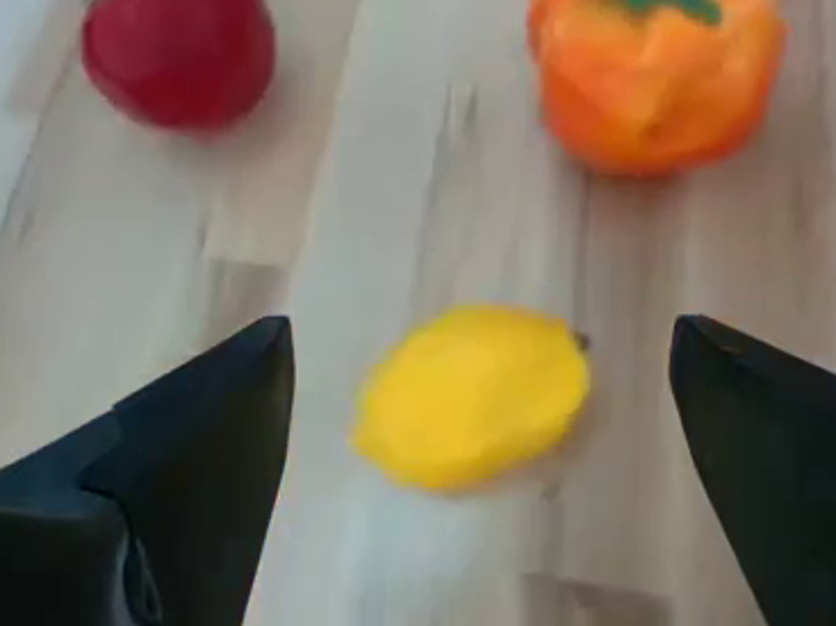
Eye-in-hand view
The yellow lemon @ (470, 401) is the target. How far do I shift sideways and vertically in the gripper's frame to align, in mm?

The alignment correction needed for the yellow lemon @ (470, 401) in the gripper's own frame is 4 mm to the right and 52 mm down.

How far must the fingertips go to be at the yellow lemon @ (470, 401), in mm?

approx 85 mm

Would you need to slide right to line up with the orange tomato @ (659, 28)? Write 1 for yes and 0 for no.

1

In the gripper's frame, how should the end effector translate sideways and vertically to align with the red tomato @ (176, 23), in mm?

Aligning the claw with the red tomato @ (176, 23) in the tool frame takes 89 mm to the left and 36 mm up.

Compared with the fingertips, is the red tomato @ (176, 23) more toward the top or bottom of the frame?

The red tomato @ (176, 23) is closer to the top edge than the fingertips.

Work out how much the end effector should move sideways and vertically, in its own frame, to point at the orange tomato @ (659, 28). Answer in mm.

To line the gripper up with the orange tomato @ (659, 28) in its own frame, it should move 56 mm to the right and 38 mm up.

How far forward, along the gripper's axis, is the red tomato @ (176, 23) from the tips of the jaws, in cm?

The red tomato @ (176, 23) is 15.3 cm ahead.

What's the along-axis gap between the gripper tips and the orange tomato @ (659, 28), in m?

The orange tomato @ (659, 28): 0.111 m.

